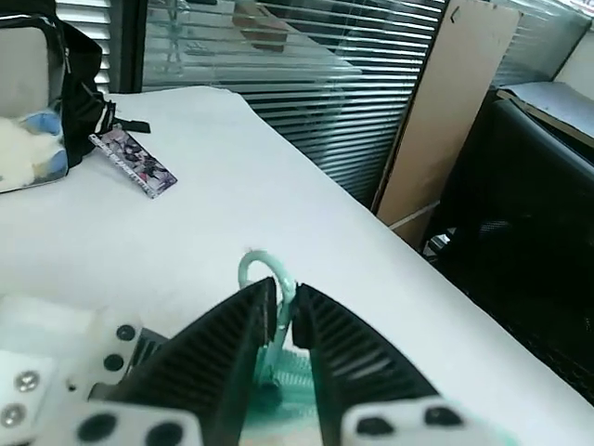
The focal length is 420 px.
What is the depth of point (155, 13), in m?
0.69
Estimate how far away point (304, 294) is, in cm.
13.1
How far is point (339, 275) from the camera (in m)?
0.50
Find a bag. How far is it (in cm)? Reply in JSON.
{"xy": [38, 92], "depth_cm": 42.1}
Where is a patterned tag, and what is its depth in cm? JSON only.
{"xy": [134, 160], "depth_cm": 52.8}
